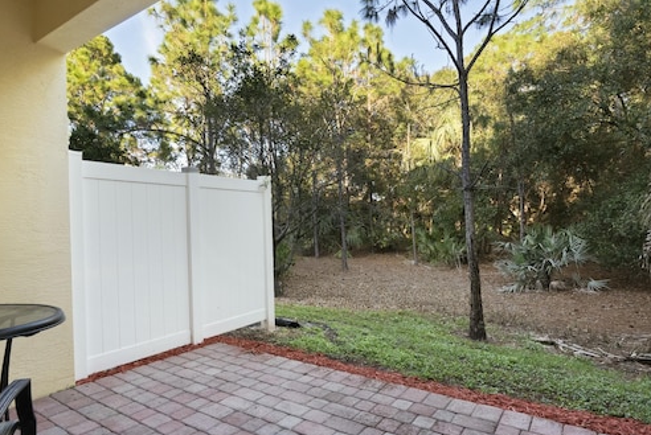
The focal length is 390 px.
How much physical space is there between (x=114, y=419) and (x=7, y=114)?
2086 millimetres

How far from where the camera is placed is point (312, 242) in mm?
13334

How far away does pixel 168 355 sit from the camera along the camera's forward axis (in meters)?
3.31

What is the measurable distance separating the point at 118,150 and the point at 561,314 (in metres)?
8.65

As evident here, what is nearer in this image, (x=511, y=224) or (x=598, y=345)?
(x=598, y=345)

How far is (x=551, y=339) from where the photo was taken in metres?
5.19

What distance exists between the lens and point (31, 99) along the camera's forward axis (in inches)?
99.0

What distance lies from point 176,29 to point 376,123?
6.00 meters

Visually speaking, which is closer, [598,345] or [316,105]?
[598,345]

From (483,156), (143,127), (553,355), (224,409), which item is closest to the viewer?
(224,409)

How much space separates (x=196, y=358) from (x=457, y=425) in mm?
2149

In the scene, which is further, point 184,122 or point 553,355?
point 184,122

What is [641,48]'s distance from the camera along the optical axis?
23.5ft

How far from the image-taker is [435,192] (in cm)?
1241

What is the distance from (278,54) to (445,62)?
3.36 metres

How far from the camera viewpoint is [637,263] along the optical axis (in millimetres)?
7491

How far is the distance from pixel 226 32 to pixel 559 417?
8299 millimetres

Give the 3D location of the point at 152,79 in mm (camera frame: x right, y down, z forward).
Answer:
(-3932, -3105, 8515)

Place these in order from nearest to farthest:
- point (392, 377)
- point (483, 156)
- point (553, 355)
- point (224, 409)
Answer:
point (224, 409), point (392, 377), point (553, 355), point (483, 156)

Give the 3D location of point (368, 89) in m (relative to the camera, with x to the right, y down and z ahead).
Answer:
(1.21, -3.77, 11.69)

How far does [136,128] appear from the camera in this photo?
8.01m

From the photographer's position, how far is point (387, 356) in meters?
3.46

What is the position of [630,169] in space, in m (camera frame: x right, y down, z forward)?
(6.20, -0.96, 8.59)
